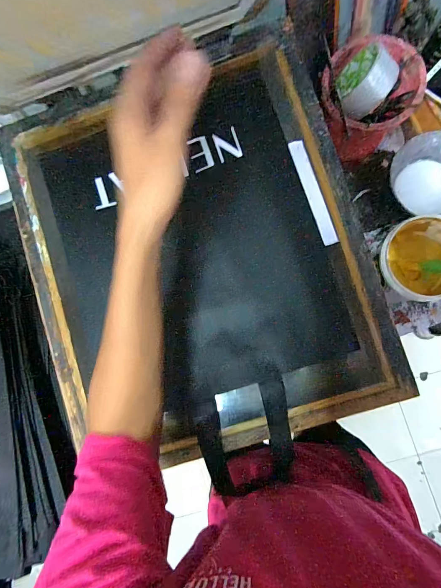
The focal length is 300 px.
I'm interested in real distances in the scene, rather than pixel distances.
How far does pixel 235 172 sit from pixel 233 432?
389mm

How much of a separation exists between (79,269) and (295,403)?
40.1 cm

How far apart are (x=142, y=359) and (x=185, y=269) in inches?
7.29

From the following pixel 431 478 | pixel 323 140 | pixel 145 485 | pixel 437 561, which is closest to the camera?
pixel 145 485

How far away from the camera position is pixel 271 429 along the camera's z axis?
0.41 metres

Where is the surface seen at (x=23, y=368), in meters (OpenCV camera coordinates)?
(-0.330, 0.126, 0.497)

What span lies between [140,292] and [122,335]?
0.151 ft

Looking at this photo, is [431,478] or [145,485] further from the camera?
[431,478]

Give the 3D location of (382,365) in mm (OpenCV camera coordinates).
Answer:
(228, 102, 413)

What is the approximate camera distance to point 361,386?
1.355ft

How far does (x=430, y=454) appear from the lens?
1.19 metres

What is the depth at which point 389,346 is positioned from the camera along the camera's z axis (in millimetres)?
417

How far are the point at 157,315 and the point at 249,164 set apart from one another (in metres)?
0.29

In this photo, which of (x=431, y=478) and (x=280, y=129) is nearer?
(x=280, y=129)

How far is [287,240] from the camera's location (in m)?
0.46

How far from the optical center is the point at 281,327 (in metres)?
0.44

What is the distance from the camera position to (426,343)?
1.27 meters

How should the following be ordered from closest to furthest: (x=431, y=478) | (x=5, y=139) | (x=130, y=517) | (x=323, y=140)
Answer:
1. (x=130, y=517)
2. (x=323, y=140)
3. (x=5, y=139)
4. (x=431, y=478)

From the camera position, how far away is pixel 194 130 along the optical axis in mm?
485

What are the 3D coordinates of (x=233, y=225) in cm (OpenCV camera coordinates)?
(1.9, -10.1, 46.7)

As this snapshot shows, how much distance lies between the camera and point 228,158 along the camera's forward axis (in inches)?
18.89

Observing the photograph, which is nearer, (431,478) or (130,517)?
(130,517)

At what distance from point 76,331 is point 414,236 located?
0.57 meters
